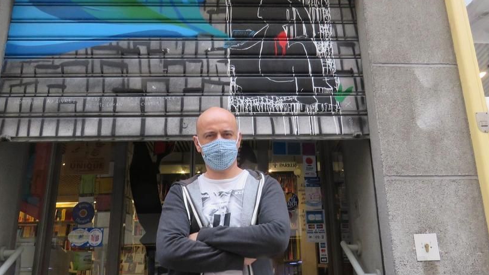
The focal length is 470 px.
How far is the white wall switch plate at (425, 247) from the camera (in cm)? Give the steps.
Edges: (427, 233), (427, 261)
Real span ≈ 18.7 cm
Span in the image = 261 − 233 = 28 px
Depth = focal length × real span ÷ span in the image = 470 × 18.7 ÷ 28 = 313.9 cm
